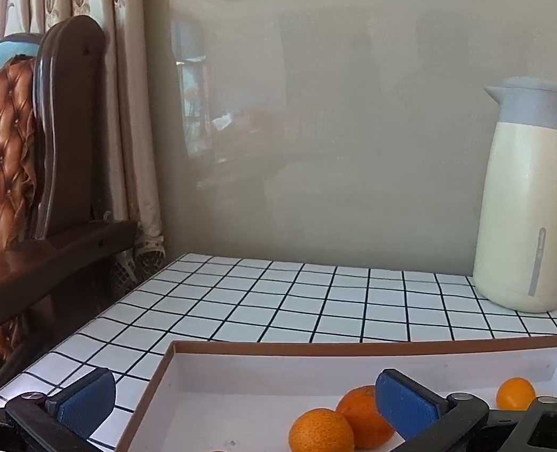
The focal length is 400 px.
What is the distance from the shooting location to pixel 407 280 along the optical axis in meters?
0.513

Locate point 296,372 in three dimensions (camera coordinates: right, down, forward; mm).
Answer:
(14, 105, 274)

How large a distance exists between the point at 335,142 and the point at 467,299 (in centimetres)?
28.4

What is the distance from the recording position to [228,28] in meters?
0.567

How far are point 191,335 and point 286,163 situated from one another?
314mm

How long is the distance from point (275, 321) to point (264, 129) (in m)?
0.310

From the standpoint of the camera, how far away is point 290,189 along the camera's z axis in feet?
1.976

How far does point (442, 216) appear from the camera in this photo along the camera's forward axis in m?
0.550

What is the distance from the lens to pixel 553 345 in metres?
0.265

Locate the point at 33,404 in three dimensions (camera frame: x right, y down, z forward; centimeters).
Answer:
(-6.0, 4.2, 7.6)

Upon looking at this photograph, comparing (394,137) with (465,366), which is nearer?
(465,366)

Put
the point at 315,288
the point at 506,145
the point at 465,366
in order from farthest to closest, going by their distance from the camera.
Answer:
1. the point at 315,288
2. the point at 506,145
3. the point at 465,366

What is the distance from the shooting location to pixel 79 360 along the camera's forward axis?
1.053 ft

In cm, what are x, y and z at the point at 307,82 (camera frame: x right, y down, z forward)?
(4.5, -21.2, 55.9)

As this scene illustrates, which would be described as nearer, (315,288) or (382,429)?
(382,429)

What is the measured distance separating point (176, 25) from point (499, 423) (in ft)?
2.200

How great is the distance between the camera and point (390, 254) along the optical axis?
1.909 feet

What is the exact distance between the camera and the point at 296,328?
0.393m

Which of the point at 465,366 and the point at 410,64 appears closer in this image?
the point at 465,366

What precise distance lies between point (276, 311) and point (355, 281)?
0.133m

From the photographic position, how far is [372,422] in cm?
21.5

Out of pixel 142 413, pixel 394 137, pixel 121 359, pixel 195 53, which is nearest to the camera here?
pixel 142 413

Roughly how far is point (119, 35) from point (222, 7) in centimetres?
16.9
